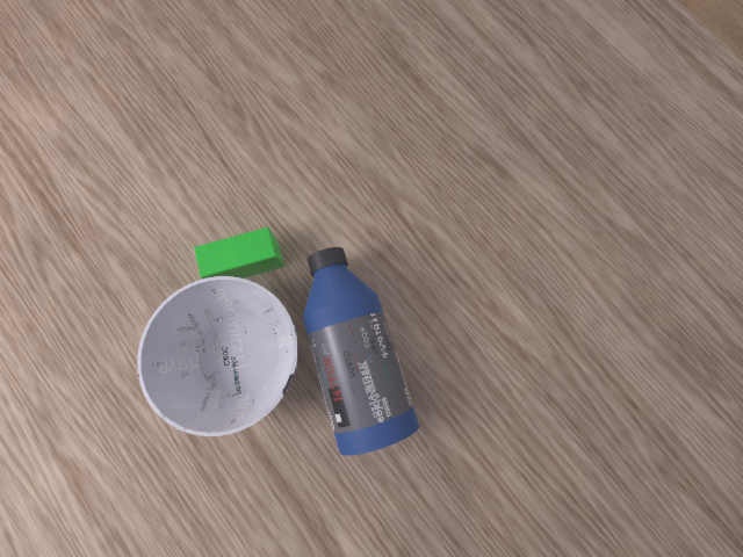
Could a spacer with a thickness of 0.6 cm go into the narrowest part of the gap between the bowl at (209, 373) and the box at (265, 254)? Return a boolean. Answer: true
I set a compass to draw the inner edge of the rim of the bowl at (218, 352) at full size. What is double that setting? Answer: about 10.2 cm
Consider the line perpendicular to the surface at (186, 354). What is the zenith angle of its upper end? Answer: about 56°
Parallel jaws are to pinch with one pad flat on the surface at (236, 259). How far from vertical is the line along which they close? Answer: about 1°
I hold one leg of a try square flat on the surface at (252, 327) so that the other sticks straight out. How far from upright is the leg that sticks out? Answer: about 0°
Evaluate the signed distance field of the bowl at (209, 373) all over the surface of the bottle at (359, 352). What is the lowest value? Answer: about 0.8 cm
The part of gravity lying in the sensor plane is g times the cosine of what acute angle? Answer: about 78°
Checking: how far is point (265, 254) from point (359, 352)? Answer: about 10.6 cm
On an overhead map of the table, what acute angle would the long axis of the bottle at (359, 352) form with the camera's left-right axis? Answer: about 73°
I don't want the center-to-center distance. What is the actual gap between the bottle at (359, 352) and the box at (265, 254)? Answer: about 2.3 cm
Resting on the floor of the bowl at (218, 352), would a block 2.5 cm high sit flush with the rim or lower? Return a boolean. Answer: true
